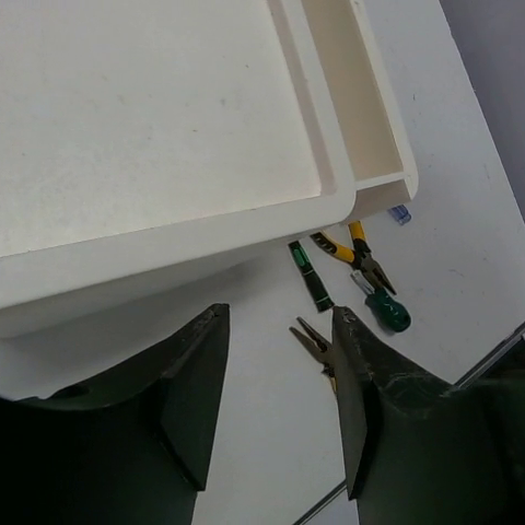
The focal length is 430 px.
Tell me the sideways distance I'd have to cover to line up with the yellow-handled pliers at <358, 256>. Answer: Something like 8.3 centimetres to the right.
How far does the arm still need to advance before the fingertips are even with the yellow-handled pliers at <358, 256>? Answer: Approximately 26.9 centimetres.
